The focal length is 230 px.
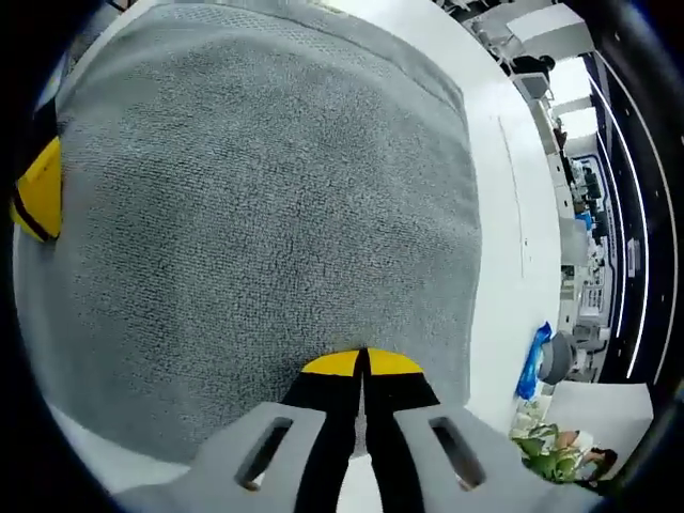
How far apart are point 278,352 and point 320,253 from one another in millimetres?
53

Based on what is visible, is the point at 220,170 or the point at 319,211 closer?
the point at 220,170

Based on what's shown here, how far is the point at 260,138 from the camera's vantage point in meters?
0.098

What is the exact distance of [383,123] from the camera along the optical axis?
0.458 ft

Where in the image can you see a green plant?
(552,449)

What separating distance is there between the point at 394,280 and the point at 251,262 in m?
0.080

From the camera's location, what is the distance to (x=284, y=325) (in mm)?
98

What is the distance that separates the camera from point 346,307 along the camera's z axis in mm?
115

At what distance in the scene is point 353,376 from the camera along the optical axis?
8.1 cm

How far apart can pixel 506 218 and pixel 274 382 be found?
0.968 feet

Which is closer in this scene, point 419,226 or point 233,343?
point 233,343

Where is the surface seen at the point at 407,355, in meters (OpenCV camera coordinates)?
(0.034, 0.069, 0.132)

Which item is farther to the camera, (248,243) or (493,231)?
(493,231)

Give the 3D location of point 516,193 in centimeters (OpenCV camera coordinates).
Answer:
(25.4, -8.6, 28.0)

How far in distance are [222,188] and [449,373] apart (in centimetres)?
20.4

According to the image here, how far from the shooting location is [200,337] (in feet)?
0.255

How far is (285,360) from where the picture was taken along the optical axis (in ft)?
0.316

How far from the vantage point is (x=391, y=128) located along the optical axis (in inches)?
5.64
